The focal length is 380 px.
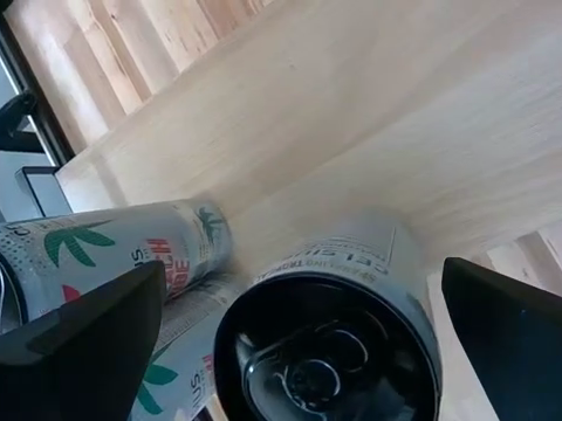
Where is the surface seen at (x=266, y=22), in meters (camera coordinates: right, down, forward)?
(-0.009, -0.119, 0.241)

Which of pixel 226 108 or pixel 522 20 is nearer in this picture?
pixel 522 20

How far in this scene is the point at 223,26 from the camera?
1.318ft

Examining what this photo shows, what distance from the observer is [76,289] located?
135mm

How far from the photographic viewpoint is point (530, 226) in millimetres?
207

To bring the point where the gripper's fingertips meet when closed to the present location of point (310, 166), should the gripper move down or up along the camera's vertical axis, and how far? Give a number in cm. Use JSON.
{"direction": "up", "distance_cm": 4.8}

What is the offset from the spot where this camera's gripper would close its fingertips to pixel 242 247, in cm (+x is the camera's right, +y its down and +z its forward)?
(-3.3, 0.5, 15.2)

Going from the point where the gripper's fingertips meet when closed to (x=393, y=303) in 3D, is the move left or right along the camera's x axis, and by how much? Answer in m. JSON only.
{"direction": "right", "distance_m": 0.018}

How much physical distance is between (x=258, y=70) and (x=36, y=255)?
0.174 metres

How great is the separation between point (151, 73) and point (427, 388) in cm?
44.2

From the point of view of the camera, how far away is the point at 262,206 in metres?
0.254

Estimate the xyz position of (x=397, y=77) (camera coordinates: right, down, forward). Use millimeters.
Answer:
(67, -77, 221)

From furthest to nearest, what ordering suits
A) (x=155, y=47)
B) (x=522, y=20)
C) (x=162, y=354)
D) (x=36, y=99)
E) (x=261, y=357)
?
1. (x=36, y=99)
2. (x=155, y=47)
3. (x=522, y=20)
4. (x=162, y=354)
5. (x=261, y=357)

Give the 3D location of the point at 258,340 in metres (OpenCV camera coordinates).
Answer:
(-0.005, 0.031, 0.089)

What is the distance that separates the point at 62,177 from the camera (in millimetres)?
306

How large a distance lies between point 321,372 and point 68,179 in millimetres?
294

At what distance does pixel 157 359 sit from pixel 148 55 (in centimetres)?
38.2

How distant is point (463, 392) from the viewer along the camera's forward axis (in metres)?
0.364

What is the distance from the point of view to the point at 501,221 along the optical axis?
21.1 centimetres

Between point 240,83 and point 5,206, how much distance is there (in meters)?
1.948

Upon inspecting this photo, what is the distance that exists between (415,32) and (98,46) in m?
0.393

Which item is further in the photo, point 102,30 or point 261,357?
point 102,30

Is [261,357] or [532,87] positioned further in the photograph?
[532,87]

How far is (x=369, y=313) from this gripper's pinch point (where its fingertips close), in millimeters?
29

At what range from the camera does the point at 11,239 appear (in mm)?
125

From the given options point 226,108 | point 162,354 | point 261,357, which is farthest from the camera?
point 226,108

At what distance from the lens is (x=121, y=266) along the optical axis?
6.20 inches
